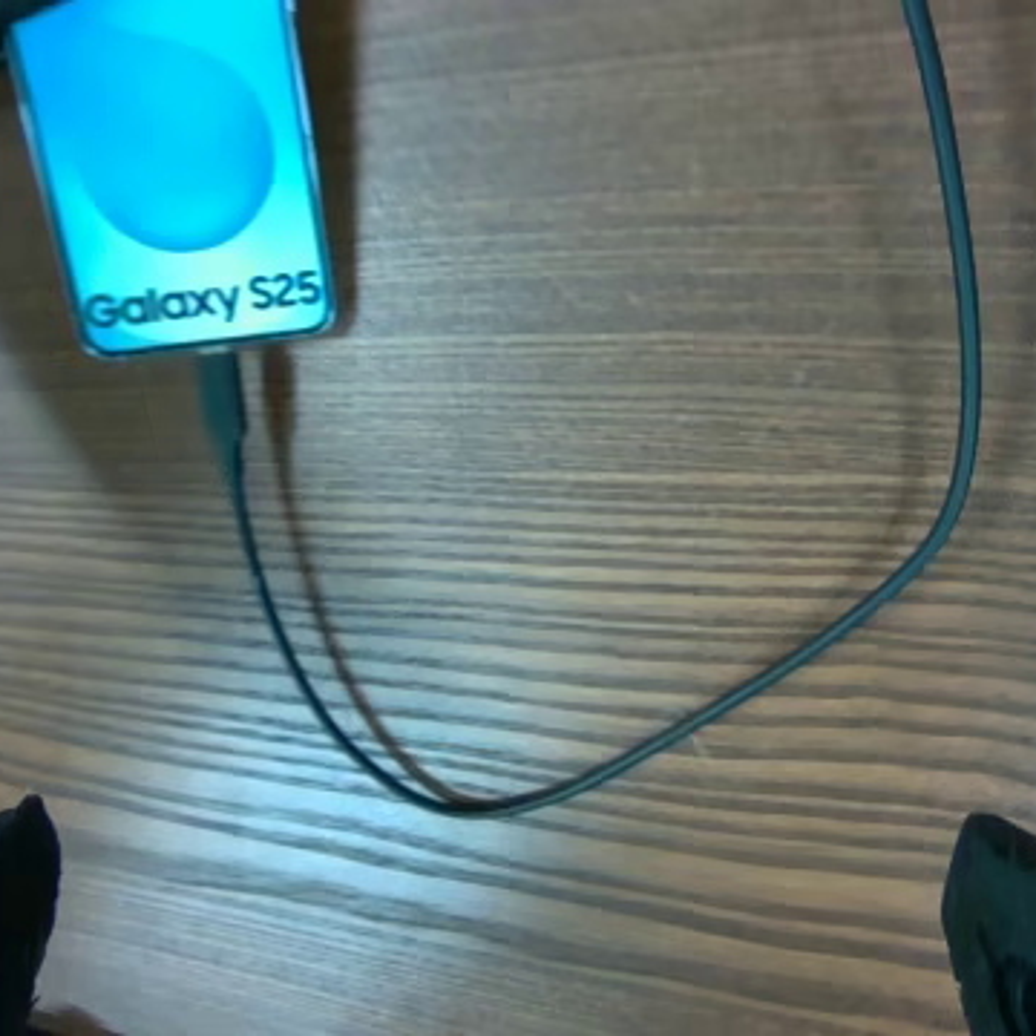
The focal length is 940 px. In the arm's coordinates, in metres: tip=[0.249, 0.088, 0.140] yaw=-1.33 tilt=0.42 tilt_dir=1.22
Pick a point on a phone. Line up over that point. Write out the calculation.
Phone: at (159, 82)
Where the gripper would land: (712, 542)
Gap right in the picture ~ -0.135 m
Gap up in the picture ~ 0.112 m
Picture right, in the arm's axes = (cos(yaw), sin(yaw)) = (cos(-1.33), sin(-1.33)) = (0.238, -0.971)
Picture up, in the arm's axes = (-sin(yaw), cos(yaw)) = (0.971, 0.238)
Move = gap right * picture right + gap up * picture up = -0.135 * (0.238, -0.971) + 0.112 * (0.971, 0.238) = (0.077, 0.158) m
Goal = tip + move = (0.249, 0.088) + (0.077, 0.158) = (0.326, 0.246) m
Length of the move = sqrt(0.077**2 + 0.158**2) = 0.176 m
Lined up already (within 0.02 m)? 0.176 >= 0.02, so no
